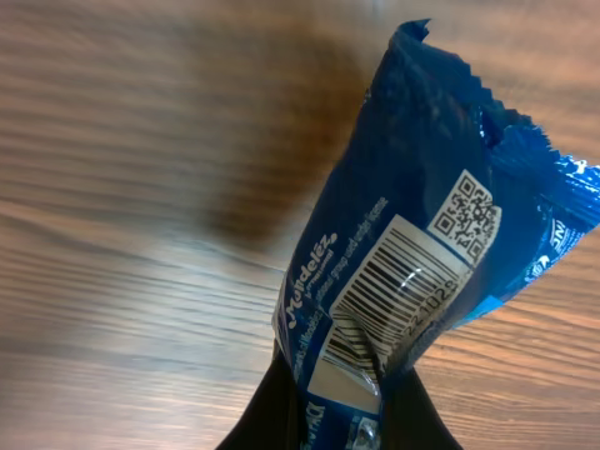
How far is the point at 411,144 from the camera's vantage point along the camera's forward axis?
0.072 meters

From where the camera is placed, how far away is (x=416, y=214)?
66 mm

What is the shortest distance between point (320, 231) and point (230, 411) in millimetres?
188

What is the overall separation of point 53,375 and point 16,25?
0.162 metres

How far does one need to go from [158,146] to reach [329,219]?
0.306 feet

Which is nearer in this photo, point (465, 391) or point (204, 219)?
point (204, 219)

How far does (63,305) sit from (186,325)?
0.053 metres

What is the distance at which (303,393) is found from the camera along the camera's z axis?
0.227 feet

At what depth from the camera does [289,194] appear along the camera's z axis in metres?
0.160

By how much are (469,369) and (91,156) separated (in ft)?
0.693

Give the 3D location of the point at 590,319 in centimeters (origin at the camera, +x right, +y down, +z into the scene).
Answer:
(15.5, 5.0, 20.3)

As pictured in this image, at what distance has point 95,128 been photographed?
146 millimetres

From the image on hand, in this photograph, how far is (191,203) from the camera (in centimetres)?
16.1

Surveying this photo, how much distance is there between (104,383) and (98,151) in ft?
0.419

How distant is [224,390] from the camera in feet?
0.724

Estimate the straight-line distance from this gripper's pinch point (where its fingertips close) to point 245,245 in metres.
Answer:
0.087

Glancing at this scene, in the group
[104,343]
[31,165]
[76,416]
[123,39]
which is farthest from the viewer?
[76,416]

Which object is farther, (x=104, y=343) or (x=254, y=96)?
(x=104, y=343)

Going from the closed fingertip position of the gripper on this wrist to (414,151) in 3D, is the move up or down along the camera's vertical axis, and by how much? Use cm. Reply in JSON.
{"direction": "up", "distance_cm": 4.7}

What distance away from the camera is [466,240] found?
0.210 feet

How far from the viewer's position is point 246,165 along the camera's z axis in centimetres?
15.4

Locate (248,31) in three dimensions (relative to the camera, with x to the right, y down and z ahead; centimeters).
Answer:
(-1.6, -6.1, 13.0)

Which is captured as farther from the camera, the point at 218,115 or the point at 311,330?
the point at 218,115

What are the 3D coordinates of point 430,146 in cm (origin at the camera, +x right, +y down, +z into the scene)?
(2.3, -1.4, 7.0)

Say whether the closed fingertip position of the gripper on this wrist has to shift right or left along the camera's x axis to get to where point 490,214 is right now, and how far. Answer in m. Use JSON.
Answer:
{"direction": "right", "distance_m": 0.024}

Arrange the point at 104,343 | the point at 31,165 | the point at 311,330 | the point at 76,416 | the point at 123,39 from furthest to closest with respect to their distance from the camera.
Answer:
1. the point at 76,416
2. the point at 104,343
3. the point at 31,165
4. the point at 123,39
5. the point at 311,330

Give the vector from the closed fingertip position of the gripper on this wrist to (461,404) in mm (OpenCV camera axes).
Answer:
(91, 74, 142)
